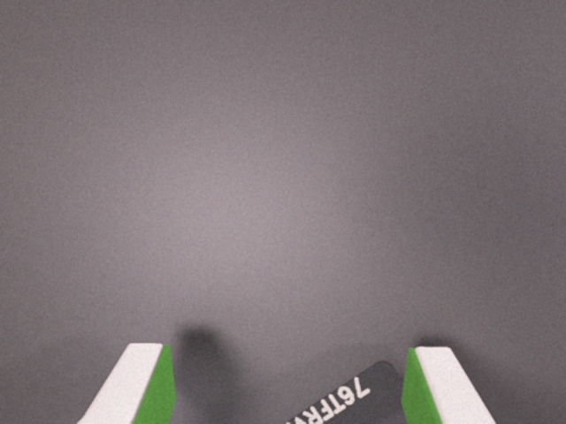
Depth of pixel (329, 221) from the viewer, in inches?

5.4

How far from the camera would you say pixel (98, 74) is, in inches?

5.9

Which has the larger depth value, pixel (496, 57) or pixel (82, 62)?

pixel (82, 62)

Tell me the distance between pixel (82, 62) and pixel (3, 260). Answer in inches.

2.8

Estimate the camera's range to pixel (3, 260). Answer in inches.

6.1

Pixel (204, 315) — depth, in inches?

5.7

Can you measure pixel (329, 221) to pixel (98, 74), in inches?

3.5

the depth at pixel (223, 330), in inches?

5.6

